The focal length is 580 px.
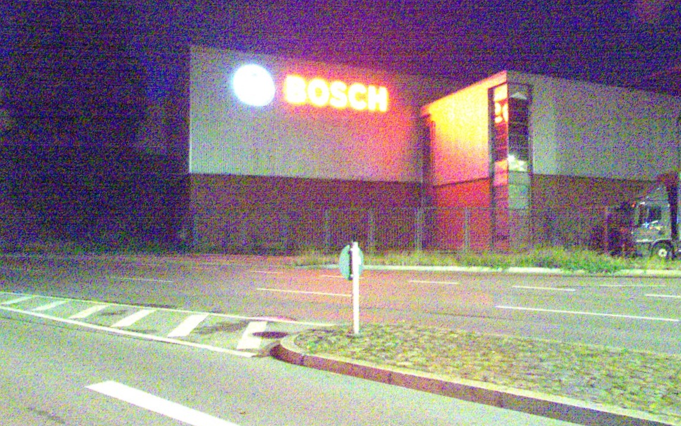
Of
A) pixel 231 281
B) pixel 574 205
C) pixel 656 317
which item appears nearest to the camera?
pixel 656 317

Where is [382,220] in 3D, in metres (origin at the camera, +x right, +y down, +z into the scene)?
(2.87, 0.44, 38.63)

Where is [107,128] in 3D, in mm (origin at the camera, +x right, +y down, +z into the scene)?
(-14785, -5251, 39042)

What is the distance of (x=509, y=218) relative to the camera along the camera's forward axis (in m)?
30.5

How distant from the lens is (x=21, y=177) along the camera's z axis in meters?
41.0

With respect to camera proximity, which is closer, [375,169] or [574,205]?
[574,205]

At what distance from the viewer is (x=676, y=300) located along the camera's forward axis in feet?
35.1

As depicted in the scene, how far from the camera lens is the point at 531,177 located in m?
31.1

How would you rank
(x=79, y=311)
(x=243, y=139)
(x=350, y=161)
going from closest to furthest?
1. (x=79, y=311)
2. (x=243, y=139)
3. (x=350, y=161)

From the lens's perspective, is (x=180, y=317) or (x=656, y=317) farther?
(x=180, y=317)

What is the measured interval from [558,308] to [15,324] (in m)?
8.76

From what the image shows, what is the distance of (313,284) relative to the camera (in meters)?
15.1

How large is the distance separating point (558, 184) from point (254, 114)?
18301 mm

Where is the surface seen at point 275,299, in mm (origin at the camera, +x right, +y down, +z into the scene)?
(-1295, 1705, 11969)

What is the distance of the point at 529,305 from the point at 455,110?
26.2 m

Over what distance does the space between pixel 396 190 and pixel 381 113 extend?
5.15 meters

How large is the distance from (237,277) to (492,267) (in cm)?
801

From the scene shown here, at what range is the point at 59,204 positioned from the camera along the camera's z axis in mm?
40148

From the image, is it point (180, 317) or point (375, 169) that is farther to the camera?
point (375, 169)

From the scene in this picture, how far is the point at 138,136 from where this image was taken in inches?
1616

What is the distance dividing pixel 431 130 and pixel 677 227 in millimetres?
17657

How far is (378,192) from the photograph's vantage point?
38596mm

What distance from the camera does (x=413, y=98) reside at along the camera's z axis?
39.7 m
